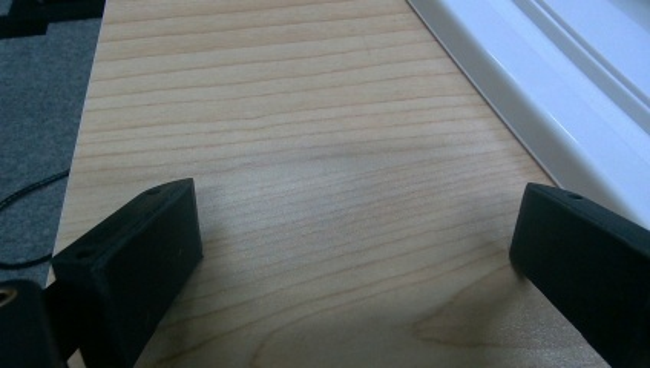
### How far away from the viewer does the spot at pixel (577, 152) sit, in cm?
10.8cm

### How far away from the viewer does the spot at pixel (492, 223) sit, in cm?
10.5cm

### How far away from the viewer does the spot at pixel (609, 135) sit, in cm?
11.1cm

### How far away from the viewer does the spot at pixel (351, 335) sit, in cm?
9.2cm

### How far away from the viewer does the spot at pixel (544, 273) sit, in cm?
7.8cm

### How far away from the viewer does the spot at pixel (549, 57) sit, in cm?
12.7cm

